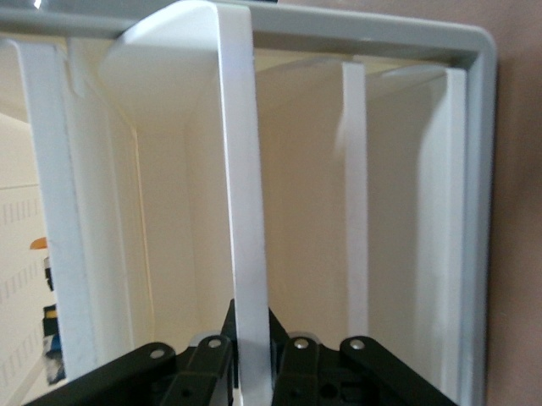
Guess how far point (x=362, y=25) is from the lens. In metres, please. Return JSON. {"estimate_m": 0.152}
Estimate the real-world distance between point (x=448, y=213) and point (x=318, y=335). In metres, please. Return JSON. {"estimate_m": 0.113}
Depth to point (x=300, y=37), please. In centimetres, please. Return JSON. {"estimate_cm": 14.5}
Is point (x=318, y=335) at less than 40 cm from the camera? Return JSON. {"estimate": true}
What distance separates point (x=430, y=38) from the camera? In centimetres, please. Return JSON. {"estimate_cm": 16.7}
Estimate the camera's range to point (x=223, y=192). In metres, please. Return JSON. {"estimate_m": 0.152}
